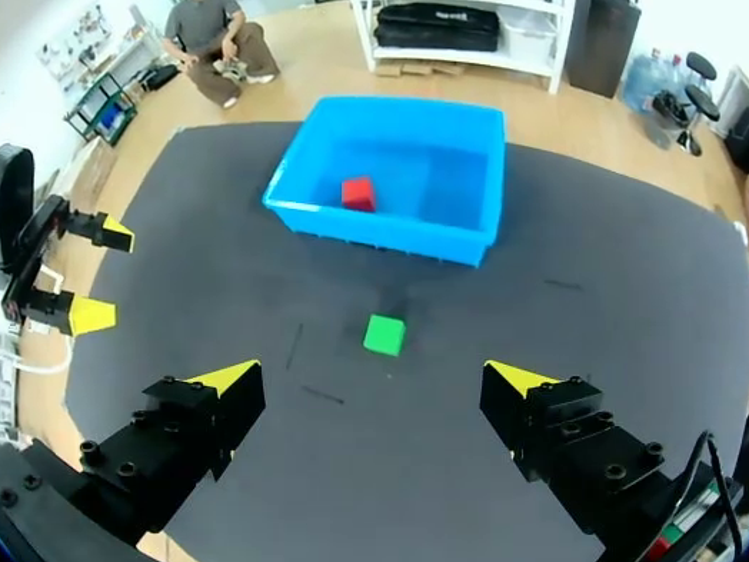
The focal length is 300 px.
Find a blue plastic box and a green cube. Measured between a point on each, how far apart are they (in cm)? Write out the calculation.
Blue plastic box: pixel (429, 153), depth ≈ 36.1 cm
Green cube: pixel (385, 336), depth ≈ 25.9 cm
Gap across the image ≈ 20.9 cm
Depth gap = 36.1 − 25.9 = 10.2 cm
Straight-line distance = √(gap across the image² + depth gap²) = √(20.9² + 10.2²) = 23.3 cm
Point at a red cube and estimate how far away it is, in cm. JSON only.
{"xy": [356, 189], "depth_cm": 32.1}
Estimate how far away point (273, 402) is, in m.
0.277
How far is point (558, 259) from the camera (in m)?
0.287
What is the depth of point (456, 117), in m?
0.311
